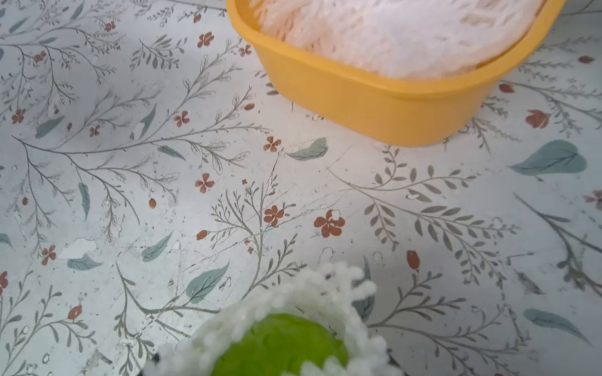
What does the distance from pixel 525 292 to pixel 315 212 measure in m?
0.110

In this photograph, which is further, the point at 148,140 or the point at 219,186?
the point at 148,140

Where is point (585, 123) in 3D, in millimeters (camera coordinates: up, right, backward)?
(33, 155, -183)

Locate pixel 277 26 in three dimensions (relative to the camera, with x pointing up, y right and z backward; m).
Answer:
(0.091, -0.015, -0.184)

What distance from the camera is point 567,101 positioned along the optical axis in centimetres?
18.9

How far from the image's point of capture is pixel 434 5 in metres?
0.151

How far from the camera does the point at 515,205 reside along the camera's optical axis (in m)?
0.171

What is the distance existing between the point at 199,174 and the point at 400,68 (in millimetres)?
147

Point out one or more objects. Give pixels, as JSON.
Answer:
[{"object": "foam net", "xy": [325, 295]}]

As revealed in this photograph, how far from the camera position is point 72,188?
0.232 m

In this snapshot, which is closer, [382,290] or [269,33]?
[382,290]

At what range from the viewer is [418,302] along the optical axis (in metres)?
0.159

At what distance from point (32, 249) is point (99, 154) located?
0.086 meters

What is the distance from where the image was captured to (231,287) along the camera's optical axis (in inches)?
7.01

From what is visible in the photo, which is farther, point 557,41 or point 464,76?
point 557,41

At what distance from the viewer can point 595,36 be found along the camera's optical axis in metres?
0.202

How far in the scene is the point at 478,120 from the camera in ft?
0.635
